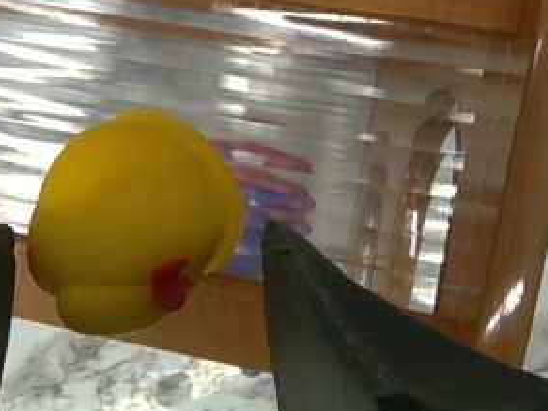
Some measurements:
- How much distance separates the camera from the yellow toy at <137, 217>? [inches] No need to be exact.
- 5 in
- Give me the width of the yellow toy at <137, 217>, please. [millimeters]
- 40 mm
